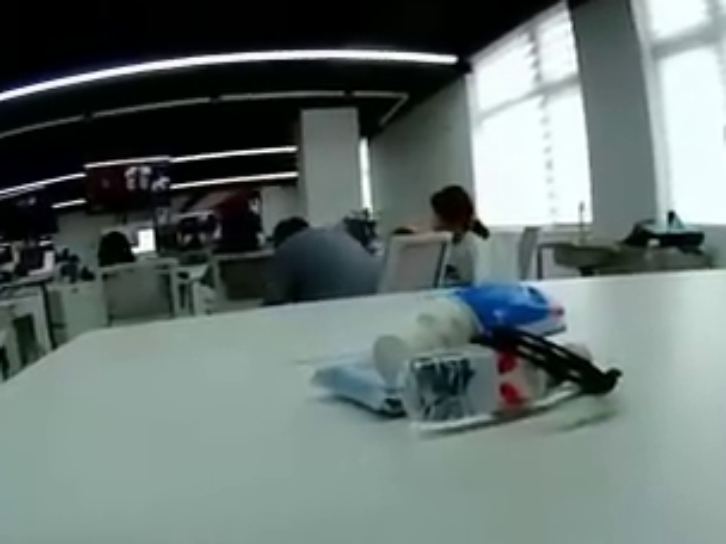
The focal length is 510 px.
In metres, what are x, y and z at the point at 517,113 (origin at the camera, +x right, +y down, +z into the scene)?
(1.359, -1.468, 4.286)

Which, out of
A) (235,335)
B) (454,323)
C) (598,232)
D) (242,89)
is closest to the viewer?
(454,323)

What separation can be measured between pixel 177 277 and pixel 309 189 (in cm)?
280.8

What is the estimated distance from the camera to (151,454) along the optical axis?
1.173ft

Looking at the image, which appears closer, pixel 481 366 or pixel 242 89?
pixel 481 366

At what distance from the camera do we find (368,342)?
0.719 m

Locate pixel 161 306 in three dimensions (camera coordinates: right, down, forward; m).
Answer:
(-1.127, 0.169, 2.667)

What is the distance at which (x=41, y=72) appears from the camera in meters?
3.601

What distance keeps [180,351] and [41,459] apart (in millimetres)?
424

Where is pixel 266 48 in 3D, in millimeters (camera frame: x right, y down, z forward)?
(-864, -1986, 4119)

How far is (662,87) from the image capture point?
2567 mm

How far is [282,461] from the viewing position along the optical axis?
0.333 metres

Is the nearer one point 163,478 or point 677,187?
point 163,478

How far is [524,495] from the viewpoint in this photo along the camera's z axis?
25.5cm

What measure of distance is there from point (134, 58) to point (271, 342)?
13.655 feet

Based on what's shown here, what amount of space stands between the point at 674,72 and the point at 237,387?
3.072 m

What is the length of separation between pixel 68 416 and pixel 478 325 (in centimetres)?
44.2

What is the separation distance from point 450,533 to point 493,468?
0.253 feet

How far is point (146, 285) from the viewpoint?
263.4cm

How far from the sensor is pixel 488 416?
1.266ft

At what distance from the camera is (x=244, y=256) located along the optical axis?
294.3 centimetres

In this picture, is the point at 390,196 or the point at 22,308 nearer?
the point at 22,308

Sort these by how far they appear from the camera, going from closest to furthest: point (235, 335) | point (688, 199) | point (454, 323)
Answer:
1. point (454, 323)
2. point (235, 335)
3. point (688, 199)
